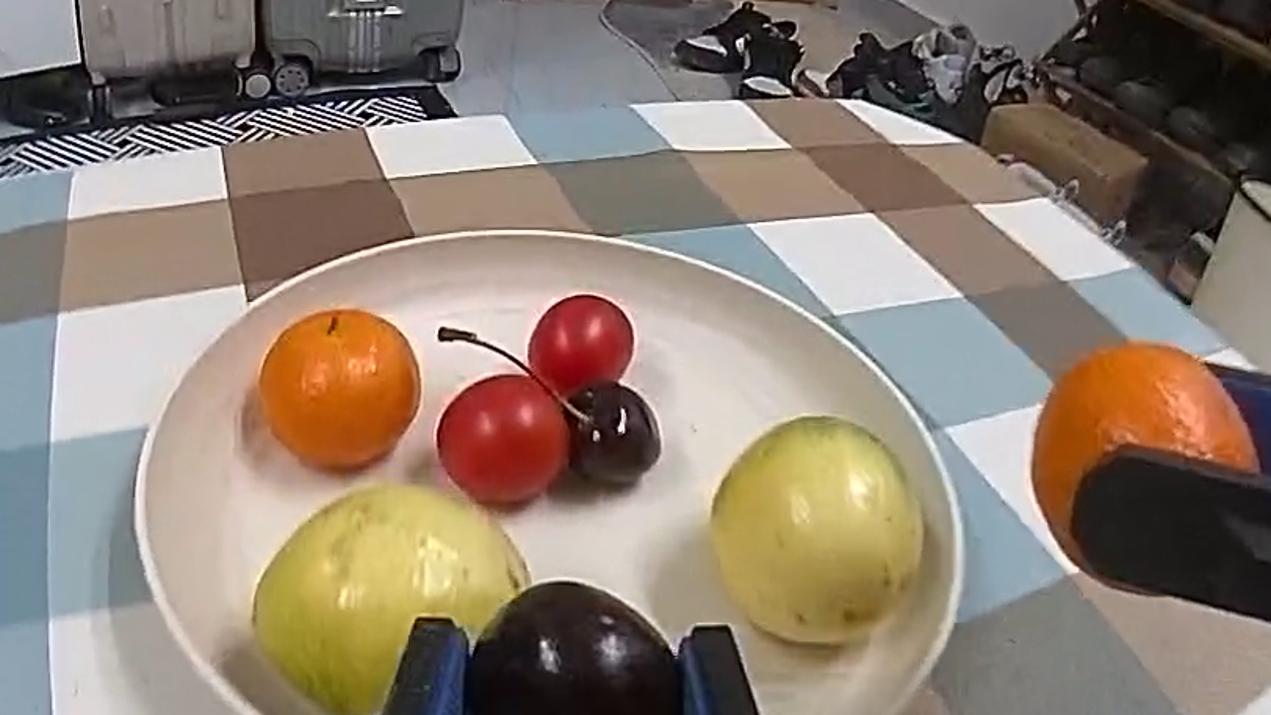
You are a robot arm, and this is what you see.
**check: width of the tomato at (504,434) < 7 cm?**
yep

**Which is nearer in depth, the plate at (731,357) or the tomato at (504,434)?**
the tomato

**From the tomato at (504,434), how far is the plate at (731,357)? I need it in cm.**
11.7 cm

